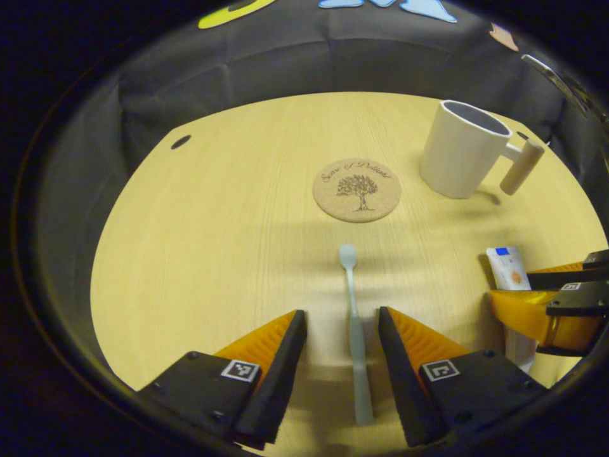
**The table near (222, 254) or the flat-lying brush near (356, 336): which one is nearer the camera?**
The flat-lying brush

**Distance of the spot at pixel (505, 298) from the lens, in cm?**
9.1 centimetres

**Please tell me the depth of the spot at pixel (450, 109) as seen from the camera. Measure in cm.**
14.4 centimetres

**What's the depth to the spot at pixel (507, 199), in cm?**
16.9 centimetres

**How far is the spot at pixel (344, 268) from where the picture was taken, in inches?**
6.5 inches

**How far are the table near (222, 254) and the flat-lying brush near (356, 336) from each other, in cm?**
14.9 centimetres

